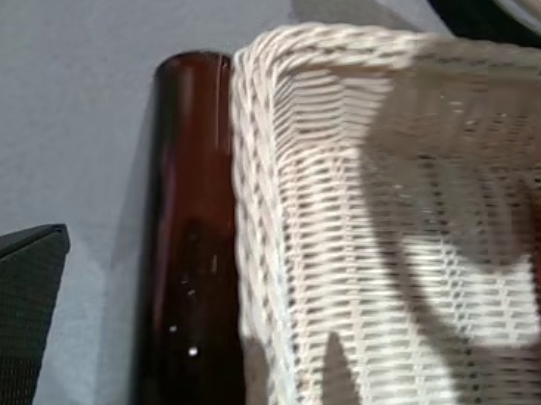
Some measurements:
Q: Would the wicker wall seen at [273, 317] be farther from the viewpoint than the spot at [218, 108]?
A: no
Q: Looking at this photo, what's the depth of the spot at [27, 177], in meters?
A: 0.588m
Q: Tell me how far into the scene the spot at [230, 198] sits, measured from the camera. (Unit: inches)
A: 8.6in
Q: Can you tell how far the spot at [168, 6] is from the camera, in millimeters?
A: 699mm
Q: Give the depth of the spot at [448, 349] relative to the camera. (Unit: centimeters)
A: 24.6cm
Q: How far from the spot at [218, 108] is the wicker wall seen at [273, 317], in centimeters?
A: 10.2cm
